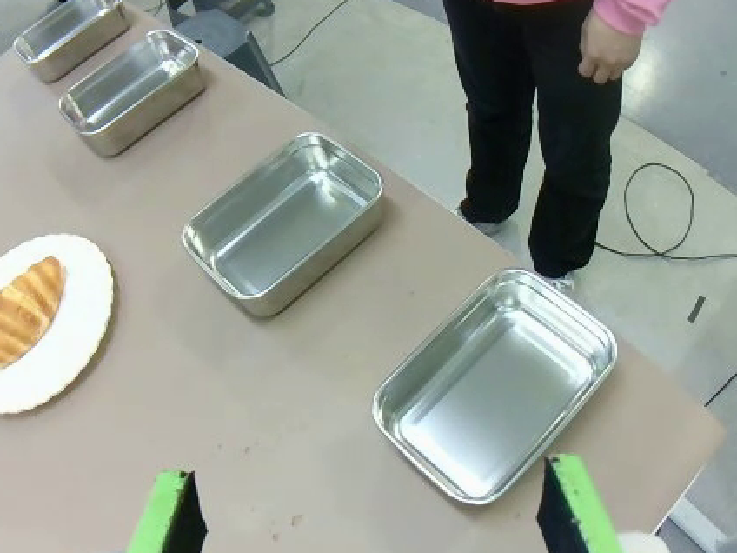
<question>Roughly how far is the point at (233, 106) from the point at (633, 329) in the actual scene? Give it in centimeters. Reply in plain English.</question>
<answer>The distance from the point at (233, 106) to the point at (633, 329) is 112.7 cm.</answer>
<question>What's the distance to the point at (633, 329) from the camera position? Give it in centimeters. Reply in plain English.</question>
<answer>In this image, the depth of the point at (633, 329) is roughly 145.6 cm.</answer>
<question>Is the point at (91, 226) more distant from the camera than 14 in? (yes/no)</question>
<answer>Yes.</answer>
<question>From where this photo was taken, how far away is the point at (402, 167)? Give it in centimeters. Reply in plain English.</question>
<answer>In camera coordinates, the point at (402, 167) has a depth of 182.7 cm.</answer>
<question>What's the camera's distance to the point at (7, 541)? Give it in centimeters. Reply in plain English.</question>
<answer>The point at (7, 541) is at a depth of 50.8 cm.</answer>
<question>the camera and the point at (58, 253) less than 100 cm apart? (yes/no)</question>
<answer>Yes.</answer>
